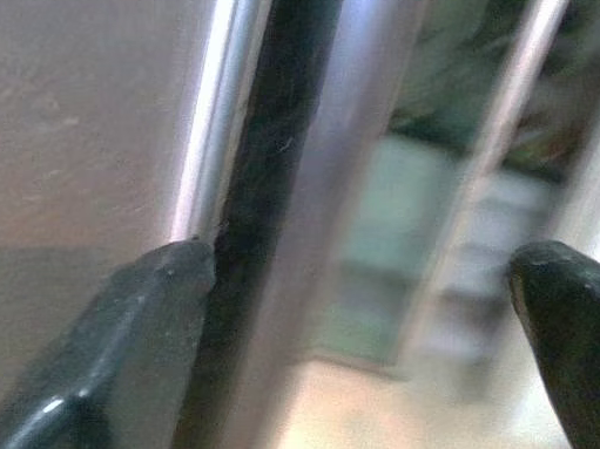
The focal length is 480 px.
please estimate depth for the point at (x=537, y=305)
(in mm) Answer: 88
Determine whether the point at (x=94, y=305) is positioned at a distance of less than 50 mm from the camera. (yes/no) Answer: no
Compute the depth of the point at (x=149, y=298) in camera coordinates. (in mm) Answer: 74
